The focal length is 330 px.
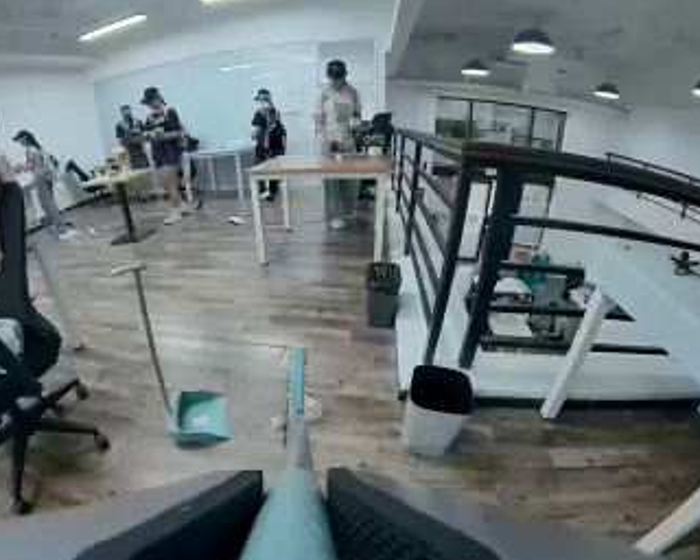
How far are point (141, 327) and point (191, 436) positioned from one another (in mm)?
1010

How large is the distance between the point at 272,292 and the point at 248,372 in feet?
2.679

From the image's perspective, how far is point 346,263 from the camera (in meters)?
2.642

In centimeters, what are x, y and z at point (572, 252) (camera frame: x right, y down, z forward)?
(501.6, -67.4, 696.1)

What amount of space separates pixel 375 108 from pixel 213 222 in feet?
10.617

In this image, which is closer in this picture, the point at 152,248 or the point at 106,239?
the point at 152,248

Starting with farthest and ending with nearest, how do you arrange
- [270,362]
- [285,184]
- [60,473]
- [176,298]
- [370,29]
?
[370,29], [285,184], [176,298], [270,362], [60,473]

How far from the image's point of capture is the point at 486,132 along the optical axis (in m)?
7.641

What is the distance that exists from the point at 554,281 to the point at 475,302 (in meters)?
7.443

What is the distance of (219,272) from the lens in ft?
8.073

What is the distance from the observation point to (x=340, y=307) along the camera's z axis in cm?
204.8

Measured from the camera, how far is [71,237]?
3466 mm

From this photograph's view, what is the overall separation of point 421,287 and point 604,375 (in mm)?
1034

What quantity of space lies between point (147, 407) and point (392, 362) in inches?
46.05

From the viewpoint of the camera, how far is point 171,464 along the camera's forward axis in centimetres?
98.4

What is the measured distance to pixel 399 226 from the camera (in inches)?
128.48

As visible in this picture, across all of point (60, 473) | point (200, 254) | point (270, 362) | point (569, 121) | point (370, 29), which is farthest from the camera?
point (569, 121)

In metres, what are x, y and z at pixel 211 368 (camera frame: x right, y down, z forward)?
(-0.672, 0.430, 1.477)

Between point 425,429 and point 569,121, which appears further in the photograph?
point 569,121

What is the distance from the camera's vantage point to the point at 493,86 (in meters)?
6.823

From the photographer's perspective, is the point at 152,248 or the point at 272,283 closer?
the point at 272,283

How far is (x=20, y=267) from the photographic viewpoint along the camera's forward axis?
2.556 feet

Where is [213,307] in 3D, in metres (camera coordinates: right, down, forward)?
(-0.874, 0.169, 1.994)
